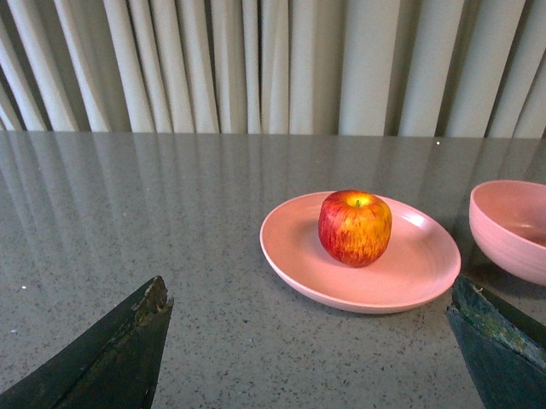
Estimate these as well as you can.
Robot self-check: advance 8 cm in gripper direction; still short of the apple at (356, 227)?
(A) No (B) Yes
(B)
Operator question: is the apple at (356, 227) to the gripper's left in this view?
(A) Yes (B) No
(B)
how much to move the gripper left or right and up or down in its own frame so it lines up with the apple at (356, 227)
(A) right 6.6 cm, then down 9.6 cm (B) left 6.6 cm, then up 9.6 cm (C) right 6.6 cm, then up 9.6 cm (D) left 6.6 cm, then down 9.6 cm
(A)
